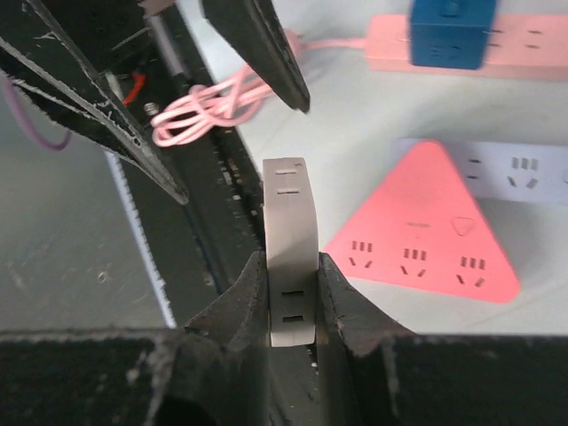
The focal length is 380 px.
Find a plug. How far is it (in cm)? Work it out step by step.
Pixel: (452, 22)
Endpoints: (410, 34), (488, 34)
Size in pixels = 488 - 410 = 78 px
True size ≈ 5.4 cm
Distance = focal length * true size / size in pixels = 380 * 5.4 / 78 = 26.3 cm
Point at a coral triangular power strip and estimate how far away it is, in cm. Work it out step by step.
Pixel: (414, 241)
Endpoints: (364, 279), (480, 212)
Size in pixels = sqrt((480 - 364)^2 + (279 - 212)^2) = 134 px
True size ≈ 10.3 cm
Distance = focal length * true size / size in pixels = 380 * 10.3 / 134 = 29.2 cm
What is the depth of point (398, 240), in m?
0.301
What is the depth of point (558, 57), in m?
0.296
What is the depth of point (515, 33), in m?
0.309
